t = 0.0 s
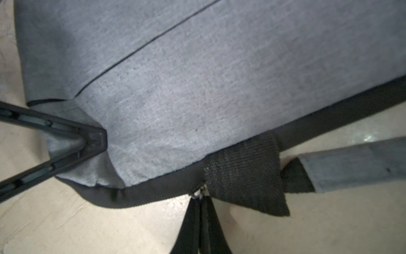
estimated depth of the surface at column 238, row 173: 8.7 cm
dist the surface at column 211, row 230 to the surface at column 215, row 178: 2.7 cm
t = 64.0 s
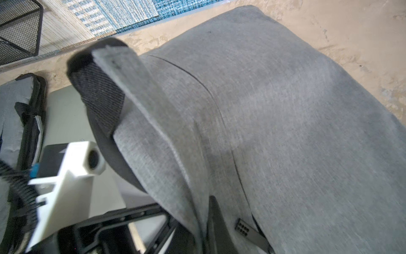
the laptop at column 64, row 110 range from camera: 34.1 cm
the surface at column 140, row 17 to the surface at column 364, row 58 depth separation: 15.2 cm
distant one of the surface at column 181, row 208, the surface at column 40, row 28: the surface at column 40, row 28
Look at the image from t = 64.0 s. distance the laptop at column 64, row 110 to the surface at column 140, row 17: 29.2 cm
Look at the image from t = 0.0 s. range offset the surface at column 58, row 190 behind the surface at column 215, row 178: 4.0 cm
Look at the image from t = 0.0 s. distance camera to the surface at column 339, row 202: 8.5 cm
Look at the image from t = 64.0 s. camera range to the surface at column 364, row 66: 22.5 cm
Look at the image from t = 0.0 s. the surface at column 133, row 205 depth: 10.6 cm
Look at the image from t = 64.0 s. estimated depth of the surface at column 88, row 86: 7.2 cm
